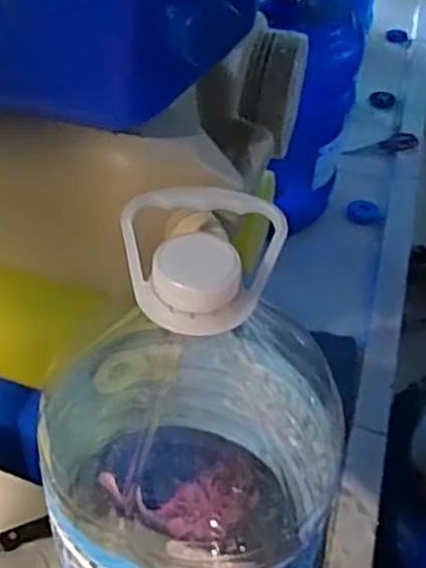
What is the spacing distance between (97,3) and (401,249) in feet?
3.185

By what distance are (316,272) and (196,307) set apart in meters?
0.951

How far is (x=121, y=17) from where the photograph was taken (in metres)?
0.402

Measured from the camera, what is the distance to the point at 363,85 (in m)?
1.759

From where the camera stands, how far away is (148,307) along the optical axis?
1.210 ft

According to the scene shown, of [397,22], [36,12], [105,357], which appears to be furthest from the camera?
[397,22]

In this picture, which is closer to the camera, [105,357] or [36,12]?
[36,12]

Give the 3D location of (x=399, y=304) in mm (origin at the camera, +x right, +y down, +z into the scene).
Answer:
(287, 28, 1161)

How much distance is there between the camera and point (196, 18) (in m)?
0.390

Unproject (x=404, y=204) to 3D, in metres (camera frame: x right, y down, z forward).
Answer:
(0.344, -0.152, 1.338)

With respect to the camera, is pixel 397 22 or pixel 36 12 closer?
pixel 36 12

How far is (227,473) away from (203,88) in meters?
0.348

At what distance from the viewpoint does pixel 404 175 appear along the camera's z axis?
54.46 inches

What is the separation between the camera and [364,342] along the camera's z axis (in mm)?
1110

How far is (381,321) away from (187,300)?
2.718 ft

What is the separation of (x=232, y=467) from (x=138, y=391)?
0.133 metres

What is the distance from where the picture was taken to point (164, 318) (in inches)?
14.40

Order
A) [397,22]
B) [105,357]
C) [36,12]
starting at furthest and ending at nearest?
1. [397,22]
2. [105,357]
3. [36,12]

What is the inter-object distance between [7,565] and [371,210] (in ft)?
2.994

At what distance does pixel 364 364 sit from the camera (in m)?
1.083

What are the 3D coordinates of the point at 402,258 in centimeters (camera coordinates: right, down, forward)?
(32.1, -4.9, 126.8)

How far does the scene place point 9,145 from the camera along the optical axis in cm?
50.9
